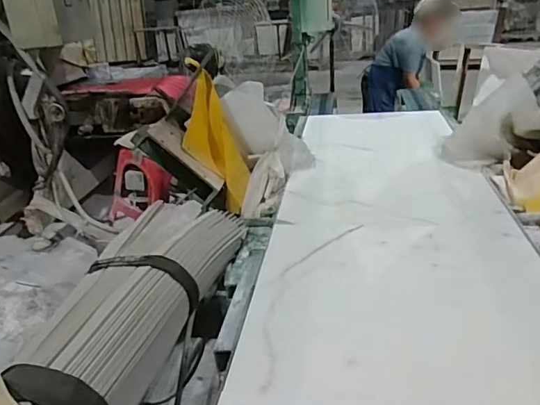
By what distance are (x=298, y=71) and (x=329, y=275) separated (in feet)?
5.89

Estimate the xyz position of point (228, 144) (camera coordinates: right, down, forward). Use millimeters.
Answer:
(-139, -193, 1662)

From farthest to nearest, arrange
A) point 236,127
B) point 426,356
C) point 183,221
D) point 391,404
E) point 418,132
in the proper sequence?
point 418,132
point 236,127
point 183,221
point 426,356
point 391,404

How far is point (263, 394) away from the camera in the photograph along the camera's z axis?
2.571ft

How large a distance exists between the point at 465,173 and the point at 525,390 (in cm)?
90.3

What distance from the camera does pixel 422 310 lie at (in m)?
0.99

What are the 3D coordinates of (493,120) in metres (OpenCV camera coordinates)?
(0.699, -0.258, 1.593)

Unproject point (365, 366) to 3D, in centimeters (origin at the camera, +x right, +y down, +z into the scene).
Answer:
(15.8, 27.3, 84.5)

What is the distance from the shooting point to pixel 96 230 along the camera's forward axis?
259.6 cm

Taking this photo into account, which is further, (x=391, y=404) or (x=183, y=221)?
(x=183, y=221)

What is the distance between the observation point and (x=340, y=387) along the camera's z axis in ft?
2.64

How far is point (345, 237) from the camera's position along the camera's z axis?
48.51 inches

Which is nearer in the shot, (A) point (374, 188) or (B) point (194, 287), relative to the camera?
(B) point (194, 287)

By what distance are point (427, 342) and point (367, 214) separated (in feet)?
1.65

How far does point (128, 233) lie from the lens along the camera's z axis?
141.9 cm

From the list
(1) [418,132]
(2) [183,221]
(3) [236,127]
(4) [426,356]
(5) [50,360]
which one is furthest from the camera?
(1) [418,132]

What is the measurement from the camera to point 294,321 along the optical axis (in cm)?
94.9

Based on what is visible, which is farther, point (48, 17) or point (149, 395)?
point (48, 17)

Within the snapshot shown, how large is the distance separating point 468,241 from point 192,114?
949mm

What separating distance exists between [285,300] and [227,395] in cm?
27.2

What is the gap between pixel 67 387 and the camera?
0.93 metres

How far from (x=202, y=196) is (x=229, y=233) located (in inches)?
12.85

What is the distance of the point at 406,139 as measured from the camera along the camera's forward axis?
6.322 feet
